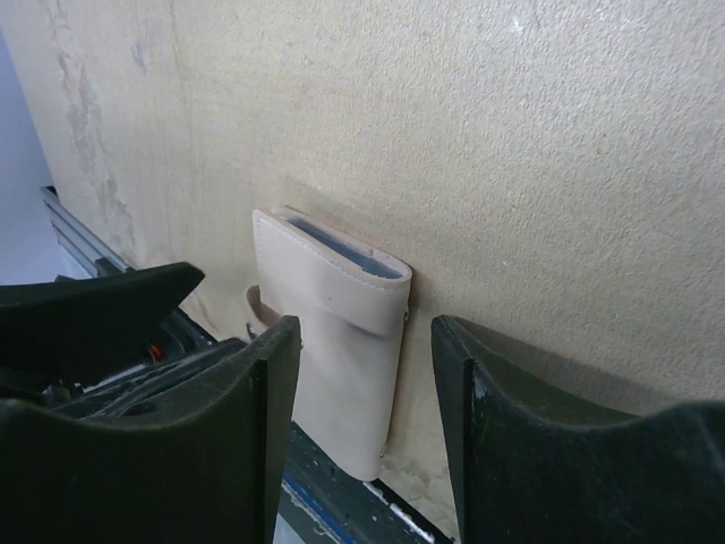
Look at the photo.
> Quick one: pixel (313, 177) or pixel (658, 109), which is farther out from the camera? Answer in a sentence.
Pixel (313, 177) is the farther one.
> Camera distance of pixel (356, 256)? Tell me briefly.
16.1 cm or so.
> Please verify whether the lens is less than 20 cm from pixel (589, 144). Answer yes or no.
Yes.
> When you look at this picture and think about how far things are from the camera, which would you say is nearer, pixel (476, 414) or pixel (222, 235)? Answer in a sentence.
Pixel (476, 414) is closest.
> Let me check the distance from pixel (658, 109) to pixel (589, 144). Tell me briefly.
Close to 1.5 cm.
